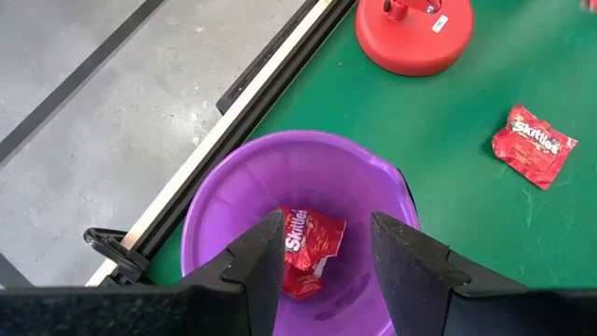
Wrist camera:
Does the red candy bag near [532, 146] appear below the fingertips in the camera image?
no
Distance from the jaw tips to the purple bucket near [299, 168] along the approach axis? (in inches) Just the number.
6.2
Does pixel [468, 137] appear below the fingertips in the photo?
no
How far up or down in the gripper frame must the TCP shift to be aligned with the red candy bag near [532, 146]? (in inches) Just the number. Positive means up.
-1.4
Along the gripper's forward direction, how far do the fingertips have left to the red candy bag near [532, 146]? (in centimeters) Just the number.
24.3
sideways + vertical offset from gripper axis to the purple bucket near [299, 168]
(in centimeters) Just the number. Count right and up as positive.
-1.2, -3.4
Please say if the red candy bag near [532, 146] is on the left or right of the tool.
right
